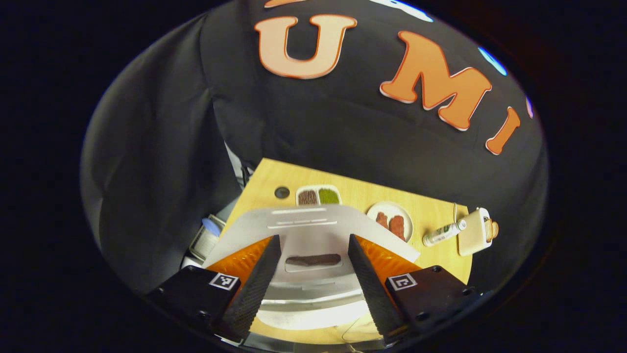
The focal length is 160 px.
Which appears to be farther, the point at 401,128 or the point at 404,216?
the point at 404,216

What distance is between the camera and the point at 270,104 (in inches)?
22.17

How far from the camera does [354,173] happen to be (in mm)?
718

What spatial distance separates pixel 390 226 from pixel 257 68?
843 mm

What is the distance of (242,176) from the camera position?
3.956 feet

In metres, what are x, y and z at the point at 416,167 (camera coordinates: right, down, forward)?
(0.424, -0.050, 0.542)

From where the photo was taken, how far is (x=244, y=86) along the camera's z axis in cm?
51.3

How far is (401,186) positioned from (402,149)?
0.241 m

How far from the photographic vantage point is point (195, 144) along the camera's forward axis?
603 mm

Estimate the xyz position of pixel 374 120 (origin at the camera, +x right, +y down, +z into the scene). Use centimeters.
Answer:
(20.9, -22.3, 46.4)

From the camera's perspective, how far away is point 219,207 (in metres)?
1.067

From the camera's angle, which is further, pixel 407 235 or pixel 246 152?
pixel 246 152

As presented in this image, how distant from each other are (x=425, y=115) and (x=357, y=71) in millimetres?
261

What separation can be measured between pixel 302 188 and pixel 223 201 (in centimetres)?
85.3

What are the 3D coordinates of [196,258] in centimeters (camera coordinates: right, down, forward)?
(-83.2, 64.6, 74.1)

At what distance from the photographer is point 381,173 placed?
2.141 ft

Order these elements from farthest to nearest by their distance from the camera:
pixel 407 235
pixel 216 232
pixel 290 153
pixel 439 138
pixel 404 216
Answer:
pixel 216 232 → pixel 290 153 → pixel 404 216 → pixel 407 235 → pixel 439 138

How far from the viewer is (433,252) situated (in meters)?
0.433

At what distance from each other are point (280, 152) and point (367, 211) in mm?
534

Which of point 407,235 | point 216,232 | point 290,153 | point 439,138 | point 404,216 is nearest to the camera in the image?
point 439,138

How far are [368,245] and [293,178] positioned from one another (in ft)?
1.804

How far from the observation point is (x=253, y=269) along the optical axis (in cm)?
8.6

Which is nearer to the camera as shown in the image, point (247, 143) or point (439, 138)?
point (439, 138)
